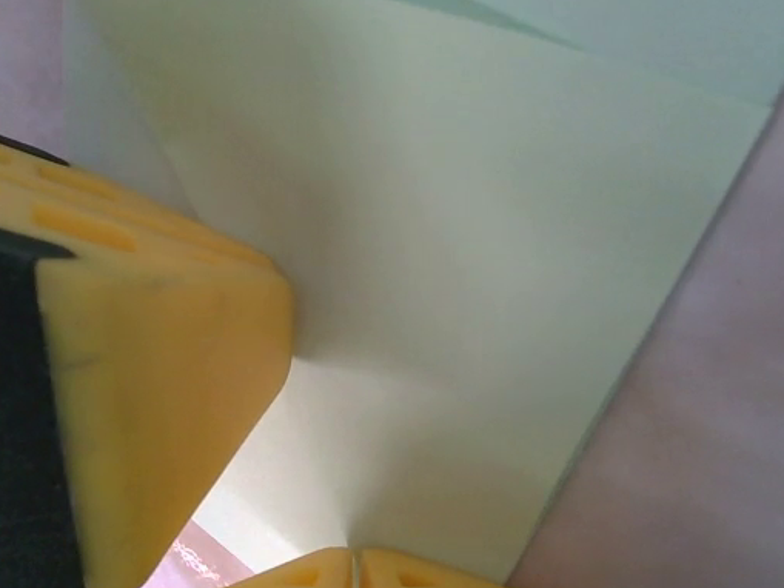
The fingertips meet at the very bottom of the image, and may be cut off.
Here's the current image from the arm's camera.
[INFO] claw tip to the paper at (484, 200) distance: 60 mm
